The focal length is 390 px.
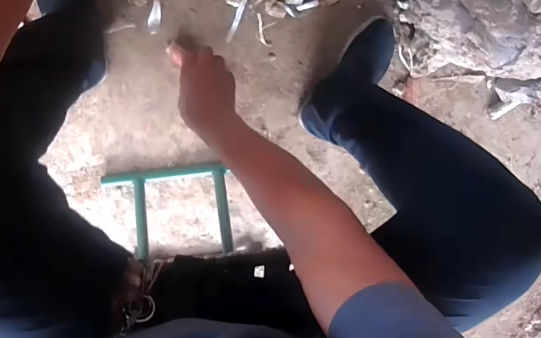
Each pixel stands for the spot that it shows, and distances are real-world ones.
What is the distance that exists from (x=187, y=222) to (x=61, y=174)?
0.284m

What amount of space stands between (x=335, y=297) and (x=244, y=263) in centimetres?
23.6

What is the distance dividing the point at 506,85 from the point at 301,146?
555 mm

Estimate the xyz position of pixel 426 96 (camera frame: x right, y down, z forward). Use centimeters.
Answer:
(35.7, -15.7, 82.7)

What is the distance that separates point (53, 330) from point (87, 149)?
0.471 metres

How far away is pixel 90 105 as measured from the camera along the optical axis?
66.2cm

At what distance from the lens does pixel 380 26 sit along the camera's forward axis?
2.285 ft

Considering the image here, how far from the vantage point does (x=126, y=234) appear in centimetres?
78.3

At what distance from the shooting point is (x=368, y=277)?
31.4cm

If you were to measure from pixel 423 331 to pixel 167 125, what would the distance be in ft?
1.926

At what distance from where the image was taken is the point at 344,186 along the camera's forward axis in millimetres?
883

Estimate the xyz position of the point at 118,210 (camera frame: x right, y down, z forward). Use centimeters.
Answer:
(-31.1, 8.7, 76.2)

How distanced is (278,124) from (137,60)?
0.294 metres

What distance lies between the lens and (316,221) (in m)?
0.382

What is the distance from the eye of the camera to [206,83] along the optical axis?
554 millimetres

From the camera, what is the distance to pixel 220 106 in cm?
54.7

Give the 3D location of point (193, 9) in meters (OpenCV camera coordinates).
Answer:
(-0.128, -0.279, 0.635)

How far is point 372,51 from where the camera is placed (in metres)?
0.685
